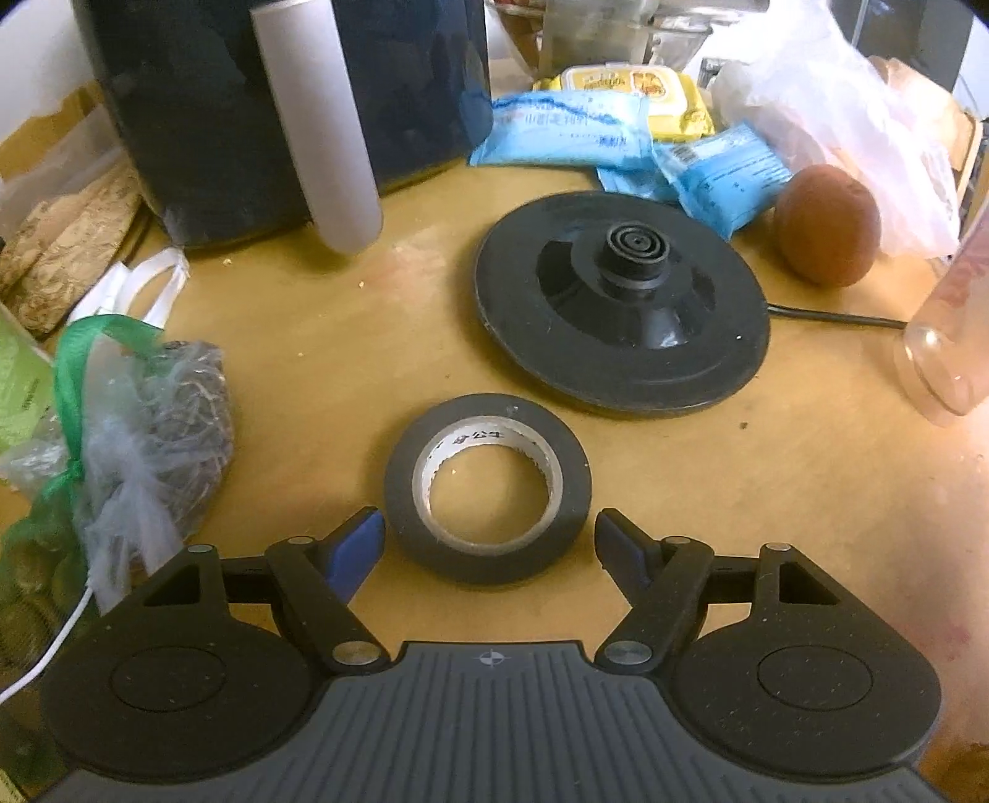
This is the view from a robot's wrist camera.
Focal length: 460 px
For grasp planning: is the width of the black tape roll more than 4 cm?
Options: No | Yes

Yes

Which horizontal direction in the frame leads the black tape roll to the brown fruit at (826,226)?
Options: right | left

right

Which way, up or down in the image, would the brown fruit at (826,226) have to slide to end up at the black tape roll?
Options: up | down

down

